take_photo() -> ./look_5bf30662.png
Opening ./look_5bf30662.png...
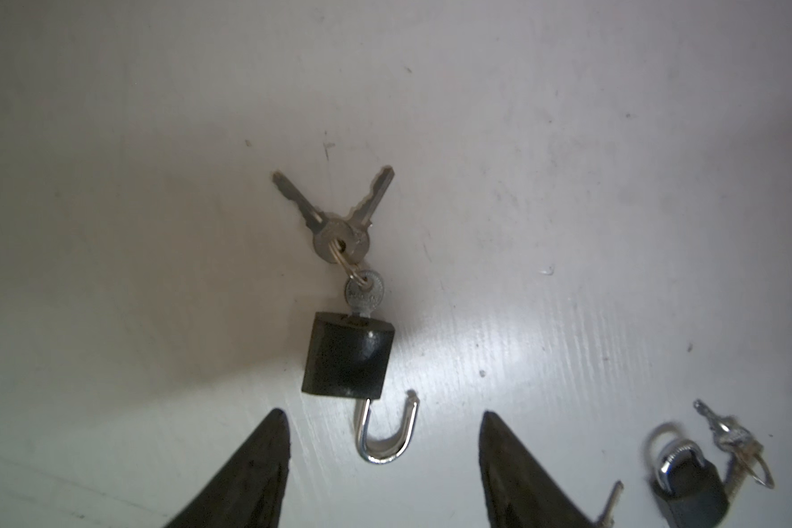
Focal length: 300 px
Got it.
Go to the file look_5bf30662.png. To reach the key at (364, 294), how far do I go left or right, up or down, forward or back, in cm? left by 0.7cm, then up by 2.1cm, then forward by 4.2cm
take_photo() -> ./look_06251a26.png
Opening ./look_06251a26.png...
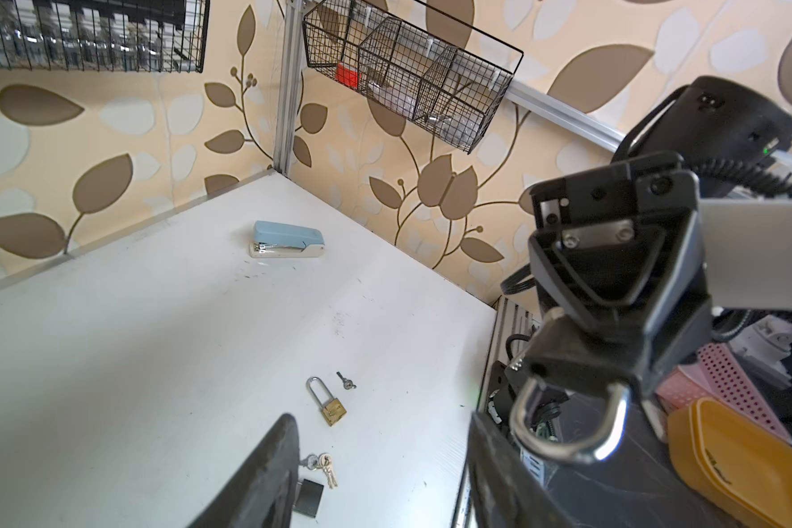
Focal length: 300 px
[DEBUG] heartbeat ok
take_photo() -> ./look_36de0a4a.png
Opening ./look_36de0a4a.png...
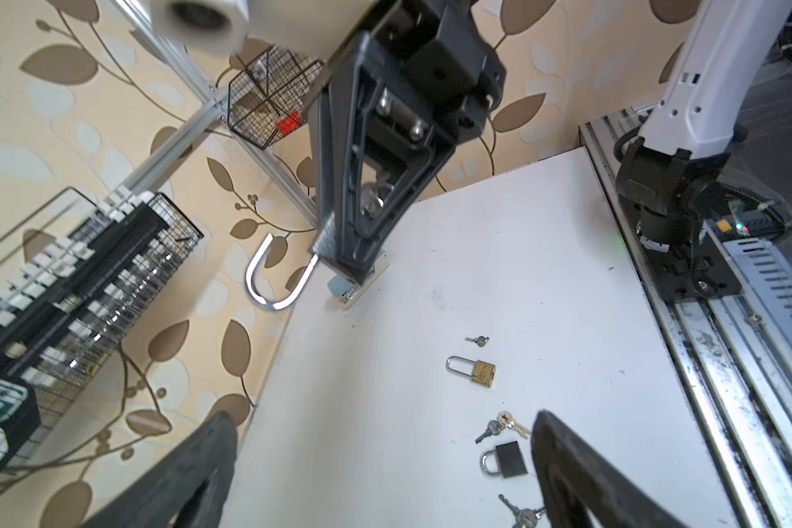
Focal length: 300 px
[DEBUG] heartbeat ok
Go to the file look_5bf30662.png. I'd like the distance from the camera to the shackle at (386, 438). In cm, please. 13.4cm
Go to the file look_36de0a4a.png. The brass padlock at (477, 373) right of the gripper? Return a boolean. true
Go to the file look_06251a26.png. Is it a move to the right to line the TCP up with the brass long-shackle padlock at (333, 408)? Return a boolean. false
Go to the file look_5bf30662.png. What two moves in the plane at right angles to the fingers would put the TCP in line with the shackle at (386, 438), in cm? right by 0.2cm, then down by 3.9cm
